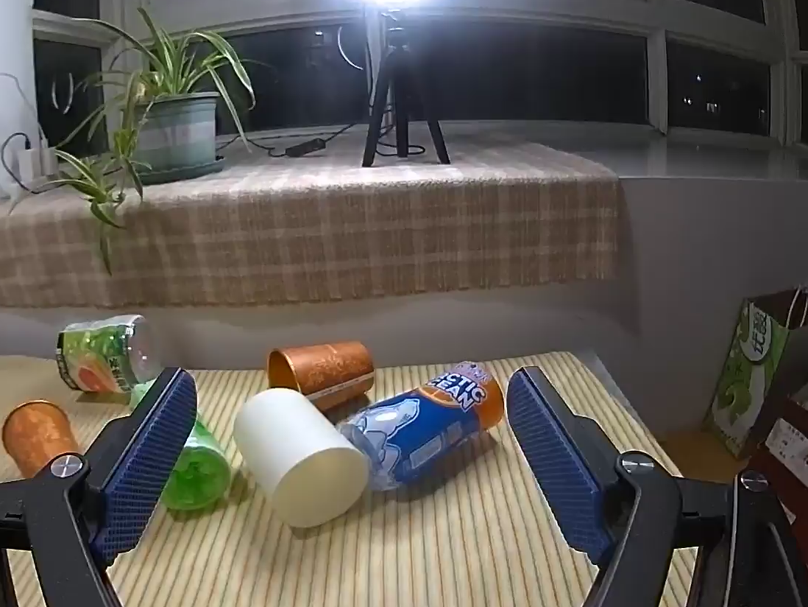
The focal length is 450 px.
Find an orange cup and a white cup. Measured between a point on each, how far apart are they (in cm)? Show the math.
Orange cup: at (330, 376), depth: about 38.4 cm
White cup: at (313, 475), depth: about 26.4 cm
Difference across the image: about 3.4 cm
Depth difference = 38.4 - 26.4 = 12.0 cm
Total distance = sqrt(difference across the image^2 + depth difference^2) = sqrt(3.4^2 + 12.0^2) = 12.5 cm
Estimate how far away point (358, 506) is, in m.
0.296
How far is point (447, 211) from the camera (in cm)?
46.6
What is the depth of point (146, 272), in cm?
49.2
